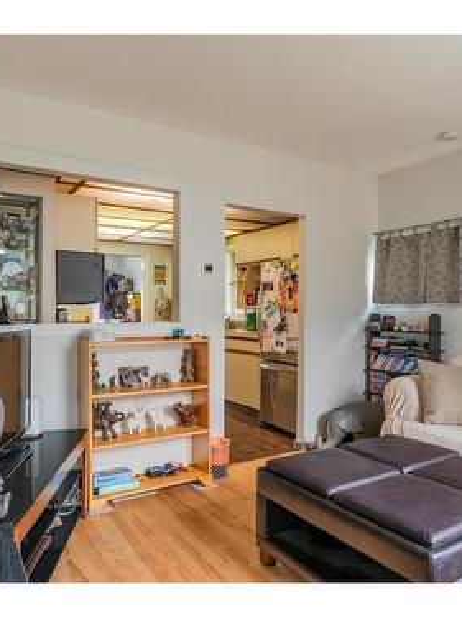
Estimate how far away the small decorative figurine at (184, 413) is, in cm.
312.5
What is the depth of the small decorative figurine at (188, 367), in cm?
315.6
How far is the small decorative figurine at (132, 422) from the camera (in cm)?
297.3
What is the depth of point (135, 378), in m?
2.965
